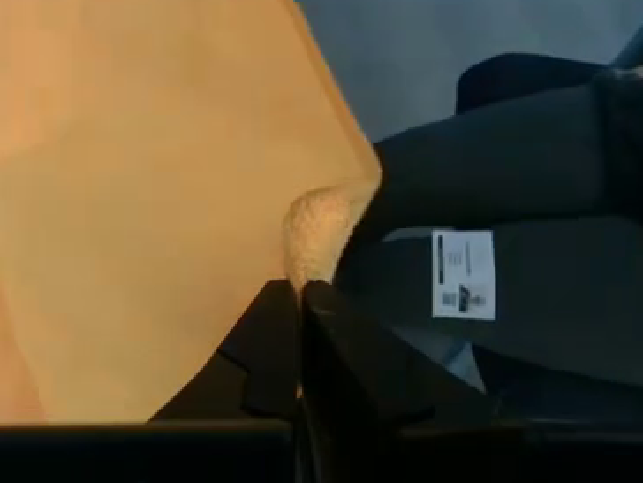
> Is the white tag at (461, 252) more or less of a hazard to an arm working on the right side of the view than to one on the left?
more
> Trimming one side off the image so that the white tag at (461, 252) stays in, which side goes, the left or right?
left
